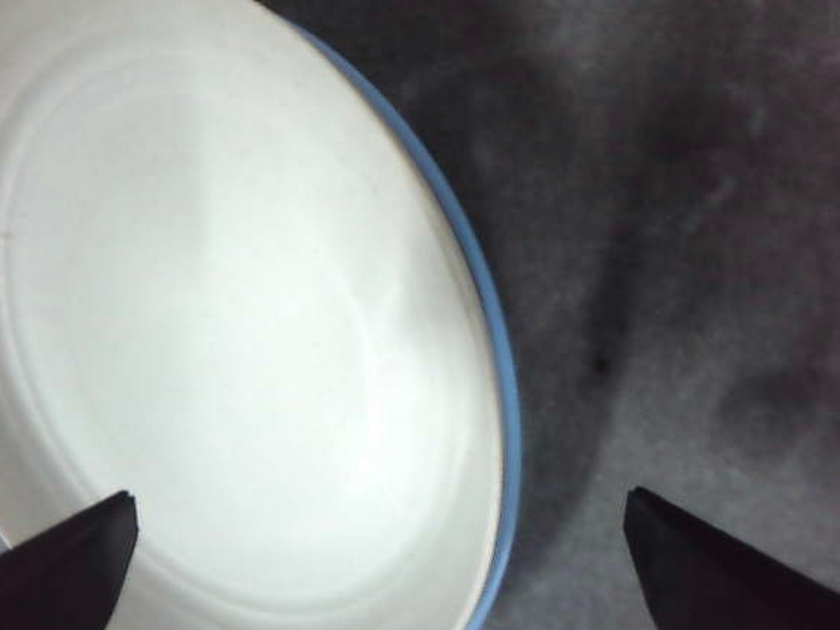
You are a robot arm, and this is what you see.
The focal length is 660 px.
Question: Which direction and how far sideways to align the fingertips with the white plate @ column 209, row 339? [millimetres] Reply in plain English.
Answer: It comes to 53 mm to the left.

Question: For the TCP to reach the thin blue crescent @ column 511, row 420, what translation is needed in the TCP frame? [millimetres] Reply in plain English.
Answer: Roughly 29 mm to the right, 3 mm up and 32 mm forward.

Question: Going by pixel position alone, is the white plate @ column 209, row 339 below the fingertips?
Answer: No.

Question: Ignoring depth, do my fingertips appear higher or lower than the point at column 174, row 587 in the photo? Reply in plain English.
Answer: In the photo, the fingertips appear higher than the point at column 174, row 587.

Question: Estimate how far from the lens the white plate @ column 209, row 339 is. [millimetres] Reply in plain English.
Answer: It's 202 mm away.

